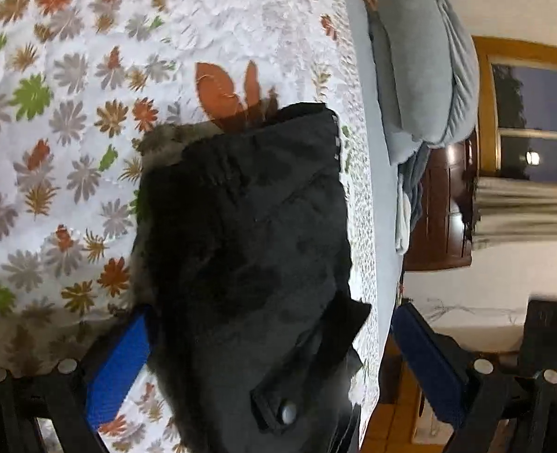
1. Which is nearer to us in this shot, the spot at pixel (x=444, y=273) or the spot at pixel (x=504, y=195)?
The spot at pixel (x=504, y=195)
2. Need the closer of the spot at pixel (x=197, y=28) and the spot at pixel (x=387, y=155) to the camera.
The spot at pixel (x=197, y=28)
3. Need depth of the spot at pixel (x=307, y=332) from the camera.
Approximately 0.165 m
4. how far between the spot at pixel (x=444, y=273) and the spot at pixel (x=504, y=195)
Approximately 0.839 m
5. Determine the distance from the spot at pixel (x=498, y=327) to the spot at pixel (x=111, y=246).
Approximately 3.221 m
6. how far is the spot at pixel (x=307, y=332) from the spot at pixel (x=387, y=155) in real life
Approximately 1.134 m
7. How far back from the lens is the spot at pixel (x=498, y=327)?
Approximately 2.136 m
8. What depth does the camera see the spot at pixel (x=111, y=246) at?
Approximately 0.088 m
